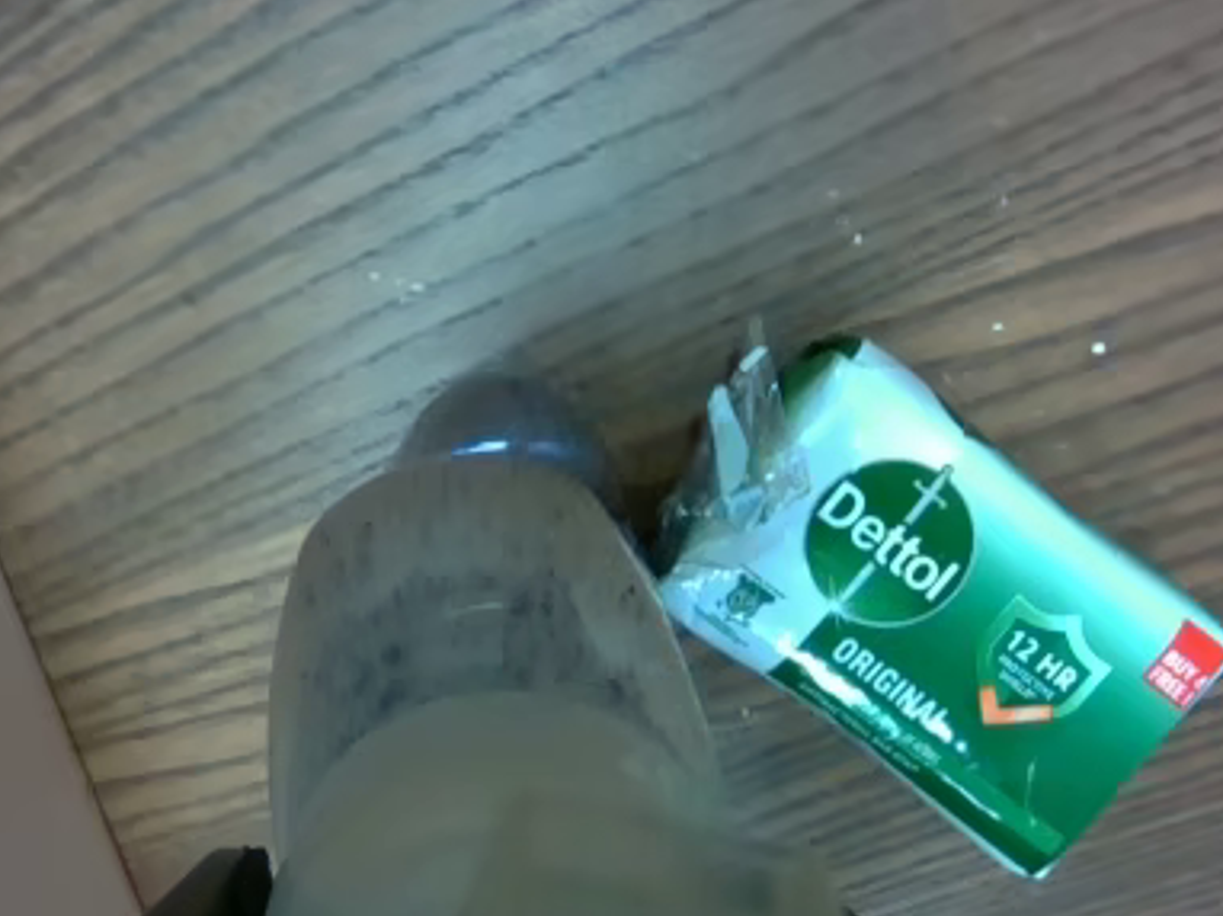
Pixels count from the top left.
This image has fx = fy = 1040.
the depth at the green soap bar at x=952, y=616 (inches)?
6.8 inches

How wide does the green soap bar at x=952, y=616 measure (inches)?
2.0 inches

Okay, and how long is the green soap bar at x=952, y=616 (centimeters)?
9.4 centimeters

